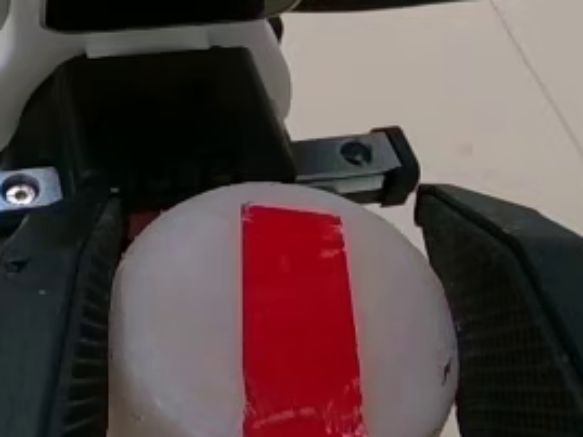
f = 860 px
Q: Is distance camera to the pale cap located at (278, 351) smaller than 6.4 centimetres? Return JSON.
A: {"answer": false}
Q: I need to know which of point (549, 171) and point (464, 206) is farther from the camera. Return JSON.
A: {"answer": "point (549, 171)"}
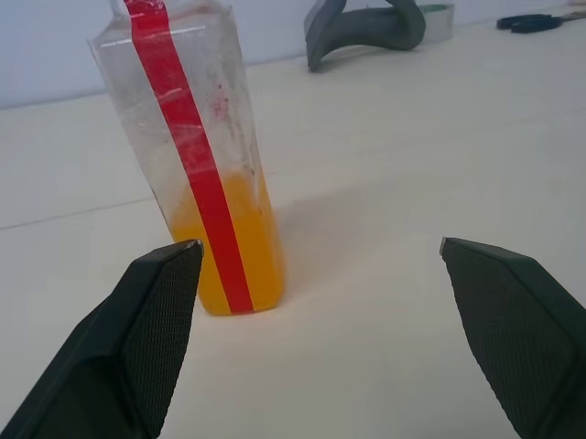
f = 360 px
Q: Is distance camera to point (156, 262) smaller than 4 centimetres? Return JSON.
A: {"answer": false}
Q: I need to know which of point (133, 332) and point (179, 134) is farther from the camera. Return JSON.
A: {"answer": "point (179, 134)"}
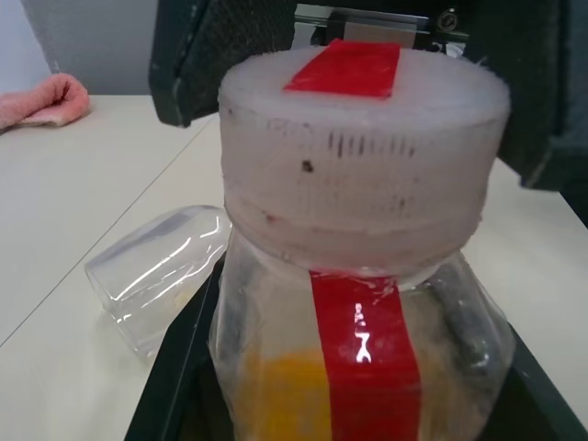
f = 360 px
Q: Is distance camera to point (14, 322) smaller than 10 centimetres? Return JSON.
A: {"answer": false}
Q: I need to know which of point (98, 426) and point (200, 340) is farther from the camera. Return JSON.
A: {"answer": "point (98, 426)"}
